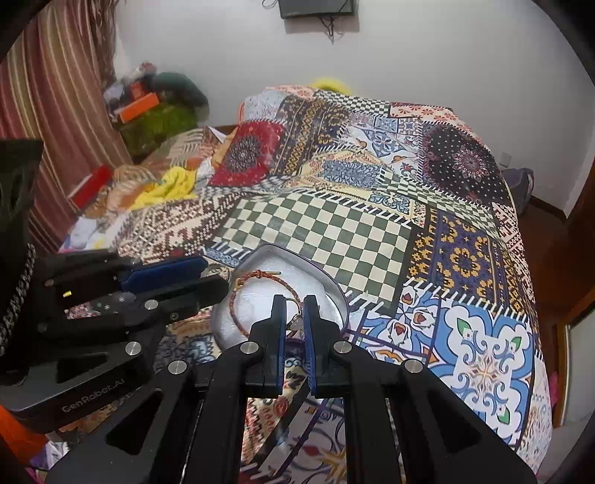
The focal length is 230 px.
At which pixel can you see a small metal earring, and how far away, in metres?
(295, 325), 0.154 metres

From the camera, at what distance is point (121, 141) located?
130.4 centimetres

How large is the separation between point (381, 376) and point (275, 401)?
10.7 cm

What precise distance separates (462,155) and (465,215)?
0.307 m

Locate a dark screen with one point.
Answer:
[316, 7]

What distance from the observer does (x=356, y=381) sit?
61mm

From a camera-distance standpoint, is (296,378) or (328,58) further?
(328,58)

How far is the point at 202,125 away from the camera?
1586 mm

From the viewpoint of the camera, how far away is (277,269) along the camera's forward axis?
0.628 ft

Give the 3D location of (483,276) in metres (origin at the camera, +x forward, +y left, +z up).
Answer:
(0.184, -0.213, -0.033)

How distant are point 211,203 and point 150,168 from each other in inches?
32.69

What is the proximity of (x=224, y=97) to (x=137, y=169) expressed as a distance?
3.012ft

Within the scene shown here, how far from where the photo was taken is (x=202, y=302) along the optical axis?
0.397 ft

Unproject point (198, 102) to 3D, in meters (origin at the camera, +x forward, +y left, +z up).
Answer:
(1.357, 0.673, 1.061)

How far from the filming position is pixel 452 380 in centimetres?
12.8

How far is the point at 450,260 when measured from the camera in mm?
206

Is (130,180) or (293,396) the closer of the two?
(293,396)

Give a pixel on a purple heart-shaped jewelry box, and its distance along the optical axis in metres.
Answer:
(327, 277), 0.177 metres

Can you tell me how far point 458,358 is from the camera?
139 millimetres

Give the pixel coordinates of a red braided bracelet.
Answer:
(238,302)

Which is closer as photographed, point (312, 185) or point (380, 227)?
point (380, 227)
